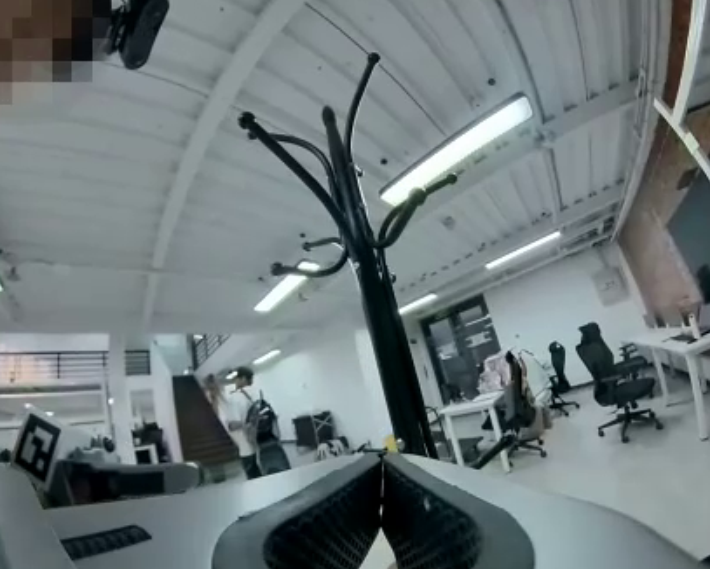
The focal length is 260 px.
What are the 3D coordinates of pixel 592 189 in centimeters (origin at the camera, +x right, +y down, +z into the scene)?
(330.2, -149.4, 286.3)

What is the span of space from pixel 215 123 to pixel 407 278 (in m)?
3.904

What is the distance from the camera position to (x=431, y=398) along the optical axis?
13.966 ft

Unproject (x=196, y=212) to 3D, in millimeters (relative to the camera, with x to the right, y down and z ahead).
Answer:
(-1397, -666, 2167)

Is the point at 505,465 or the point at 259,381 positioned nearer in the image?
the point at 505,465

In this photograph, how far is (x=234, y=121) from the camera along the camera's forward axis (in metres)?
1.571

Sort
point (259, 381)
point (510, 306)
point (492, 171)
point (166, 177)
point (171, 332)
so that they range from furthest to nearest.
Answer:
point (259, 381) → point (510, 306) → point (171, 332) → point (492, 171) → point (166, 177)

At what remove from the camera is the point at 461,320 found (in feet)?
15.055

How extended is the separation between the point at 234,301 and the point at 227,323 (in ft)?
1.974

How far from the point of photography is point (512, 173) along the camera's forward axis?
2.535 m

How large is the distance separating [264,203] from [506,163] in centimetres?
219.5

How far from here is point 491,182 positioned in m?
2.649

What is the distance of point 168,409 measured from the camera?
15.325ft

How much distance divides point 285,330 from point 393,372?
468.6 cm

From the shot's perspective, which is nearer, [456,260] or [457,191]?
[457,191]

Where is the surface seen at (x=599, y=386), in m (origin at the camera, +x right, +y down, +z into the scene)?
(2.437, 0.941, 1.855)

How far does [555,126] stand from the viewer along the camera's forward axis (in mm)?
1793

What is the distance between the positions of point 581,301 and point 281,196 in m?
5.057

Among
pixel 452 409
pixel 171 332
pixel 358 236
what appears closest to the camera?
pixel 358 236

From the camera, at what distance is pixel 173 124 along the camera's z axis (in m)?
1.450

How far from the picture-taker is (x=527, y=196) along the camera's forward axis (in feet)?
9.686

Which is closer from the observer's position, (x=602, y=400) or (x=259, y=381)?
(x=602, y=400)

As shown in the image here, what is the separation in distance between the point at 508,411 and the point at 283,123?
323.0cm
